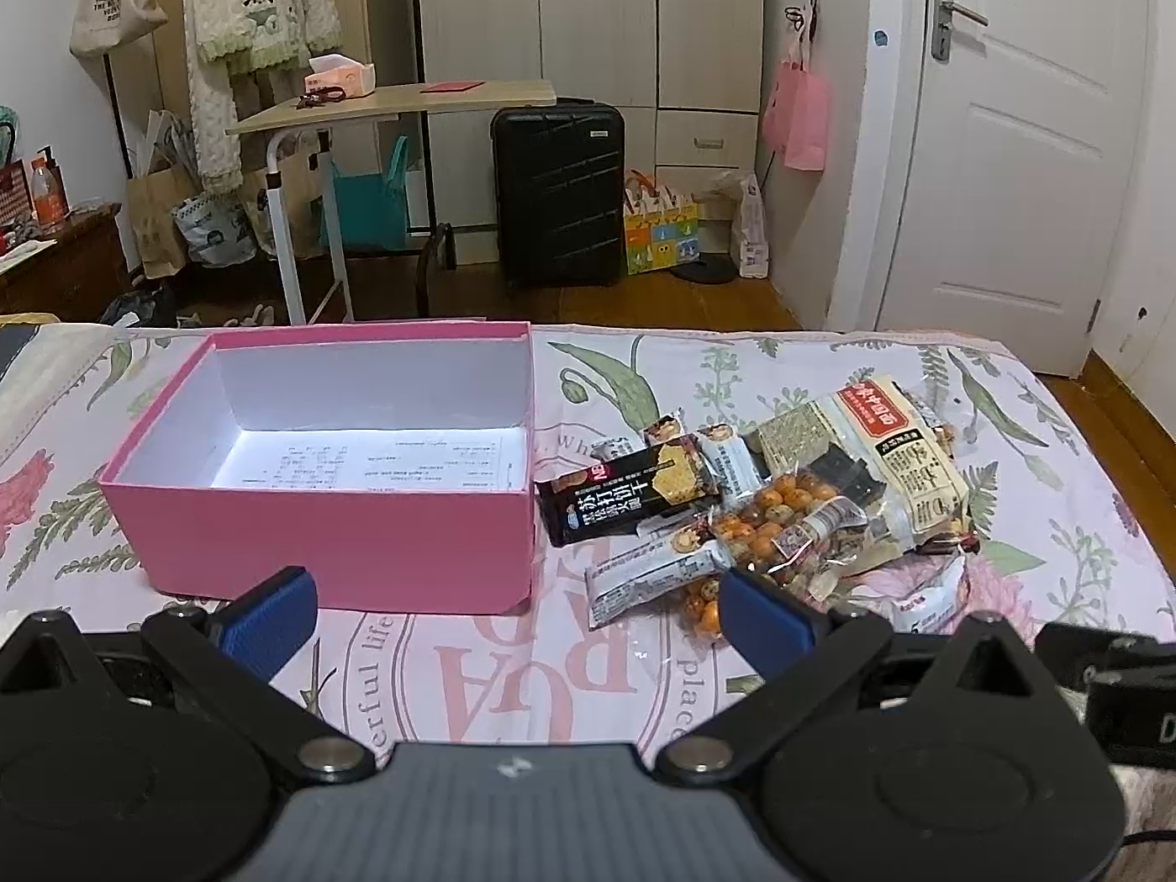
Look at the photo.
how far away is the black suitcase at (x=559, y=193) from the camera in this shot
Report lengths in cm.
166.8
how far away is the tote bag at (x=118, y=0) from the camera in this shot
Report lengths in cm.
120.9
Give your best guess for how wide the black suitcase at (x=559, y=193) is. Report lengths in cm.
36.2
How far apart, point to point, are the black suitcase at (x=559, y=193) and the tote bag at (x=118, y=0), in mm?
1449
